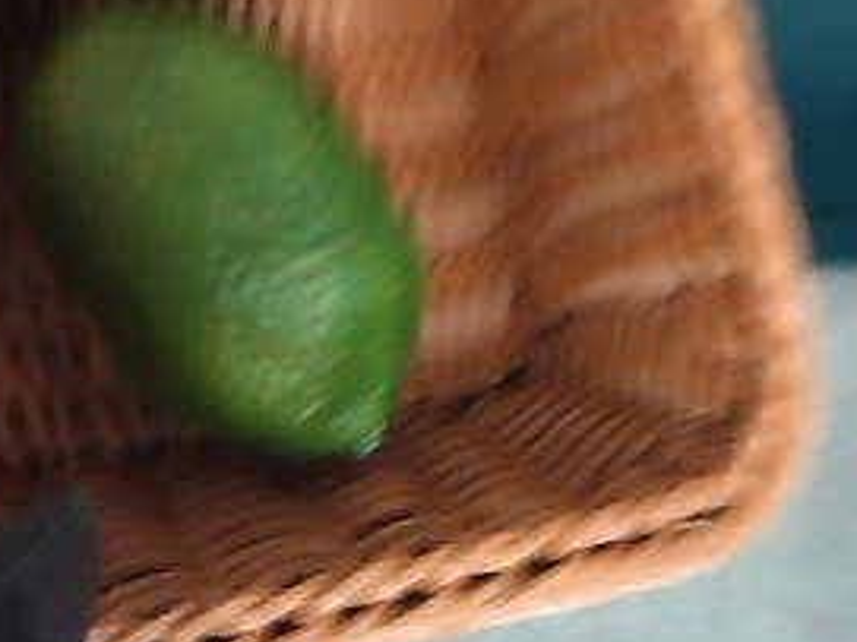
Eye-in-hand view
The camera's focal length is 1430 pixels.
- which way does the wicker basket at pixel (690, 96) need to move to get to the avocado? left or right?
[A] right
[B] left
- [B] left
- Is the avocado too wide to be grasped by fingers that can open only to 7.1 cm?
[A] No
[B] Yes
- [A] No
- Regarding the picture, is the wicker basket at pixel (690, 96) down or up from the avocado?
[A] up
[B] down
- [A] up
